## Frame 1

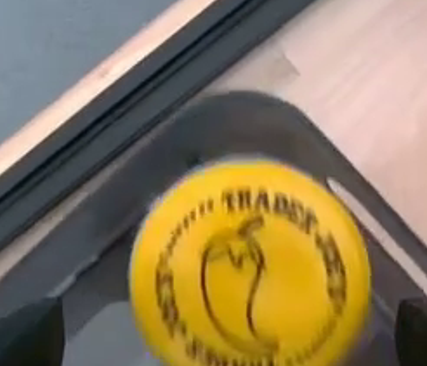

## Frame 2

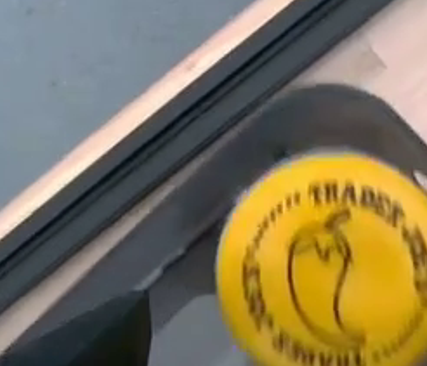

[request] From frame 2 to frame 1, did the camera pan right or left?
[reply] Right
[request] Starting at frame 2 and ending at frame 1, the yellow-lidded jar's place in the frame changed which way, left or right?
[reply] Left
